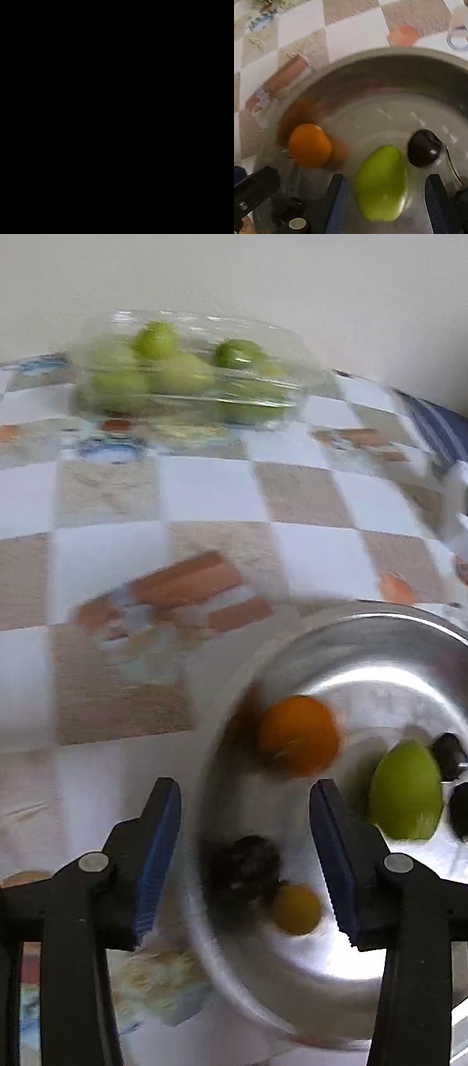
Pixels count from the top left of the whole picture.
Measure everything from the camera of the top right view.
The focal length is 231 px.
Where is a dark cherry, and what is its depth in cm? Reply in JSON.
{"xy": [425, 147], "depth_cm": 15.9}
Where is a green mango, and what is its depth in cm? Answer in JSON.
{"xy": [382, 188], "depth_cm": 15.5}
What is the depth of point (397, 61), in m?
0.178
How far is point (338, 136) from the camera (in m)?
0.202
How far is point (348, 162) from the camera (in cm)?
19.2
